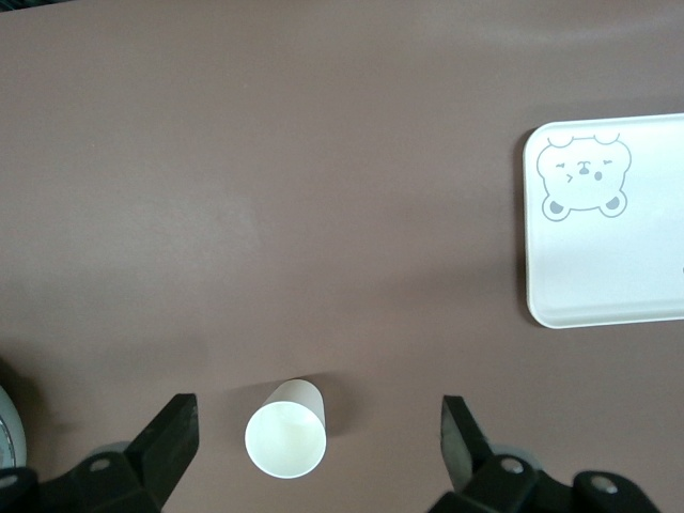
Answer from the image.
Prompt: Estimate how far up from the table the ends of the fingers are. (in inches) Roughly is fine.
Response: about 12 in

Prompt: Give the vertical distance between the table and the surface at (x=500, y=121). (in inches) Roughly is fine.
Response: about 0 in

